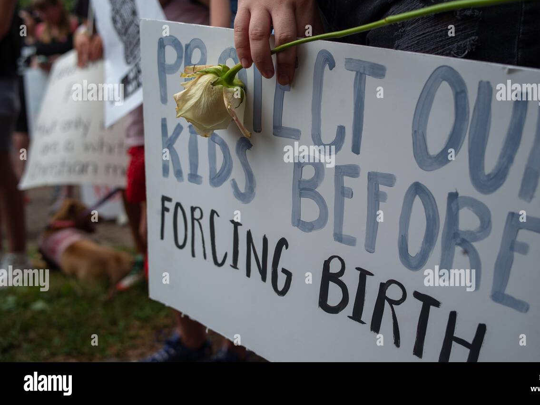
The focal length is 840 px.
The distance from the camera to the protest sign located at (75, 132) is 11.7 feet.
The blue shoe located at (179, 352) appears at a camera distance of 9.3 feet.
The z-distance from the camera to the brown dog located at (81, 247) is 12.4 feet.
